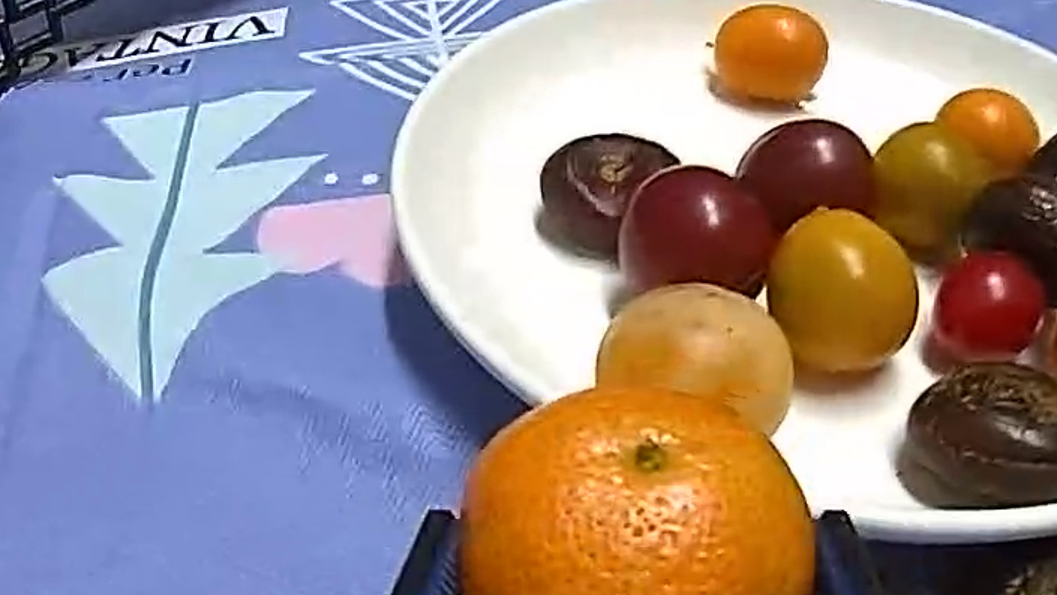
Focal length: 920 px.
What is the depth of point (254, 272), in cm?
25.3
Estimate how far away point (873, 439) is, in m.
0.21
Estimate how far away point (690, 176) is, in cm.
21.8
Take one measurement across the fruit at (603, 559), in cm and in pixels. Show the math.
Physical size ≈ 4.2 cm
Endpoints: (459, 559), (813, 559)
Size in the image = 813 - 459 = 354 px
